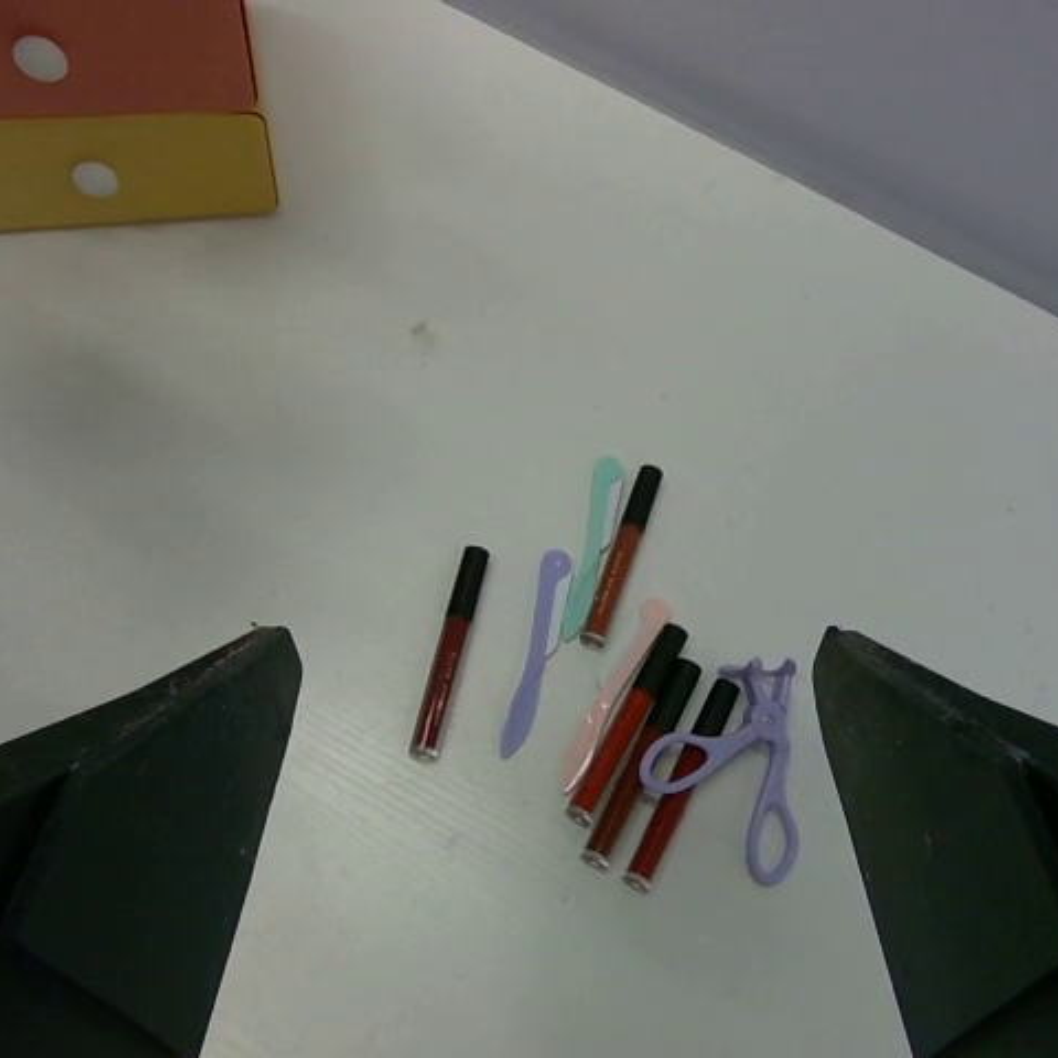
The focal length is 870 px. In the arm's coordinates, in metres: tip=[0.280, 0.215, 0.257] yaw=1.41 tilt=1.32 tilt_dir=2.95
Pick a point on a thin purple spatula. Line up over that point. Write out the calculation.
Thin purple spatula: pixel (532, 673)
Where the gripper would land: (472, 837)
Offset right in the image ≈ 0.024 m
Offset up in the image ≈ 0.075 m
Image right, in the arm's axes = (cos(yaw), sin(yaw)) = (cos(1.41), sin(1.41)) = (0.160, 0.987)
Image up, in the arm's axes = (-sin(yaw), cos(yaw)) = (-0.987, 0.160)
Move = offset right × image right + offset up × image up = 0.024 × (0.160, 0.987) + 0.075 × (-0.987, 0.160) = (-0.070, 0.036) m
Goal = tip + move = (0.280, 0.215) + (-0.070, 0.036) = (0.210, 0.251) m
Length of the move = √((-0.070)² + 0.036²) = 0.079 m
Lined up to begin with (within 0.02 m)? 0.079 ≥ 0.02, so no
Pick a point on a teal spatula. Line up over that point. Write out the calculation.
Teal spatula: pixel (602, 512)
Where the gripper would land: (472, 837)
Offset right in the image ≈ 0.060 m
Offset up in the image ≈ 0.162 m
Image right, in the arm's axes = (cos(yaw), sin(yaw)) = (cos(1.41), sin(1.41)) = (0.160, 0.987)
Image up, in the arm's axes = (-sin(yaw), cos(yaw)) = (-0.987, 0.160)
Move = offset right × image right + offset up × image up = 0.060 × (0.160, 0.987) + 0.162 × (-0.987, 0.160) = (-0.150, 0.085) m
Goal = tip + move = (0.280, 0.215) + (-0.150, 0.085) = (0.130, 0.300) m
Length of the move = √((-0.150)² + 0.085²) = 0.172 m
Lined up to begin with (within 0.02 m)? 0.172 ≥ 0.02, so no
